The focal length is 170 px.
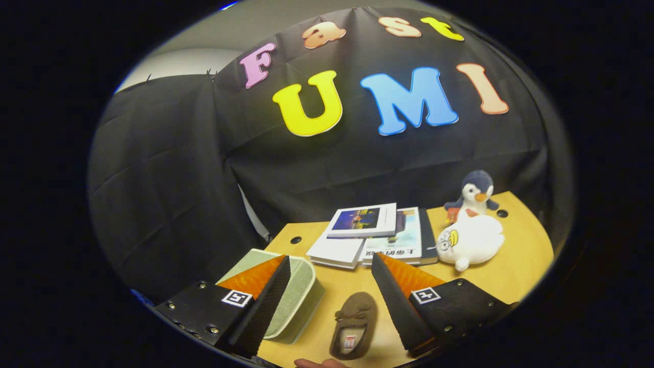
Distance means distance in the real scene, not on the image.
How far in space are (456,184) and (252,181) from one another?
1075mm

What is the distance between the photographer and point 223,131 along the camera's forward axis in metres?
0.83

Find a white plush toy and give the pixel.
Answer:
(472, 240)

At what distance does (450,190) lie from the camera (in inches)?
24.10

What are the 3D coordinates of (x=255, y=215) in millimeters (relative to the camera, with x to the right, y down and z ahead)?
(-539, 198, 1074)

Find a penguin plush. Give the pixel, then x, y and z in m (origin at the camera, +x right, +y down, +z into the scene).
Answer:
(475, 192), at (0.386, 0.007, 0.331)

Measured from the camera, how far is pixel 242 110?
0.76 m

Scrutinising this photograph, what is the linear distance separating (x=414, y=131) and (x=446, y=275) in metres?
0.59

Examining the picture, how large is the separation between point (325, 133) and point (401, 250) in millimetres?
594

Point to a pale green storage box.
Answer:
[299,294]

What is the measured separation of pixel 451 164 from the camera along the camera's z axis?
1.865 ft

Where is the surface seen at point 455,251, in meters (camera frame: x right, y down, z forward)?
(0.308, 0.174, 0.310)

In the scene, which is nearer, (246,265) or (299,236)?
(246,265)

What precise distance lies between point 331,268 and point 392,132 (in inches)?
24.53

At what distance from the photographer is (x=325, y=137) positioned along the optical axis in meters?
0.70

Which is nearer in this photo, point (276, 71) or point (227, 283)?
point (227, 283)

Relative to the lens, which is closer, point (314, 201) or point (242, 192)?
point (314, 201)

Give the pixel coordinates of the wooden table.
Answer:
(521, 265)

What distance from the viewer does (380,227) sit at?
1.621 feet

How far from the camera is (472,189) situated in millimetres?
343

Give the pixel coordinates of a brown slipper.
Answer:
(353, 322)

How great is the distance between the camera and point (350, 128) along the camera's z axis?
650 millimetres
